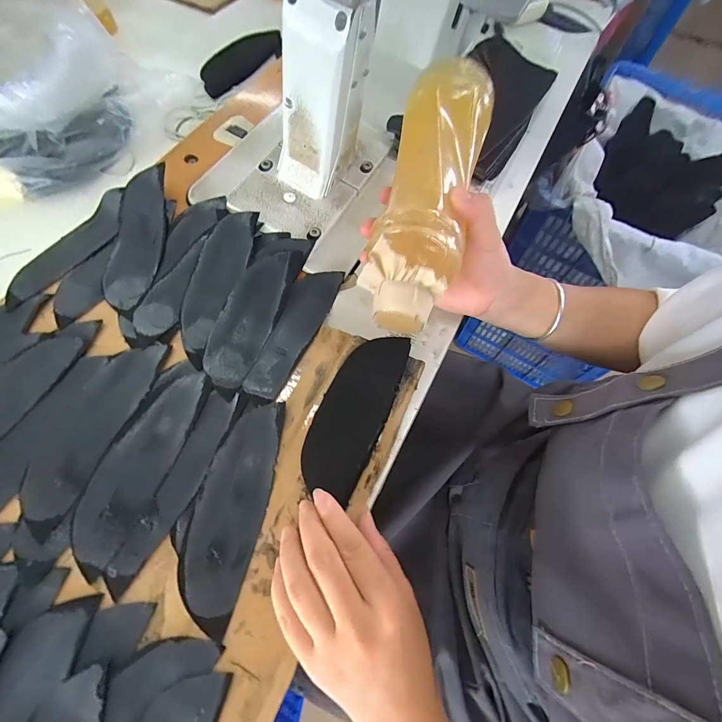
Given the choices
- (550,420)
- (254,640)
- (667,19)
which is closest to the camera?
(254,640)

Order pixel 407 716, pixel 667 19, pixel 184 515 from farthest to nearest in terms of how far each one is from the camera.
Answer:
pixel 667 19 > pixel 184 515 > pixel 407 716

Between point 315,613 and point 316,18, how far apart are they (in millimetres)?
380

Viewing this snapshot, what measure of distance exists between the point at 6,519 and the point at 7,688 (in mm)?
95

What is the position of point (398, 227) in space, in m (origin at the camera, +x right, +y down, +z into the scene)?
(0.025, -0.089, 0.238)

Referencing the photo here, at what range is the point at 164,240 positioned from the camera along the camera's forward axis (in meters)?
0.332

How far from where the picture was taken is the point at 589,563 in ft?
0.699

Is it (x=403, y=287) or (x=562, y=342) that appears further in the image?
(x=562, y=342)

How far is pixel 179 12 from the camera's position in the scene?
537 mm

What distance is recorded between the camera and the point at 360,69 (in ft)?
0.923

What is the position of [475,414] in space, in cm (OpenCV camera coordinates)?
(15.3, 7.1, 47.5)

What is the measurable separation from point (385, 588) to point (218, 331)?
9.08 inches

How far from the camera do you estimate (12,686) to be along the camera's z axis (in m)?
0.204

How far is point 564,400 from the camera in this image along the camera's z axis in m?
0.297

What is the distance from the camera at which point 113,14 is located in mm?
532

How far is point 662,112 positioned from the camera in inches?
33.45

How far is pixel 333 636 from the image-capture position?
0.195 m

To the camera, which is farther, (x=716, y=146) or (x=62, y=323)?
(x=716, y=146)

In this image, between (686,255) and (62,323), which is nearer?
(62,323)

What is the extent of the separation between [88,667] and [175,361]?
198 millimetres

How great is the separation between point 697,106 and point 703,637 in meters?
1.264

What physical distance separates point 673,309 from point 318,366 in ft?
1.000

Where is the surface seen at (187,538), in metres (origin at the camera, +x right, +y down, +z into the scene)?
(-0.117, 0.120, 0.242)
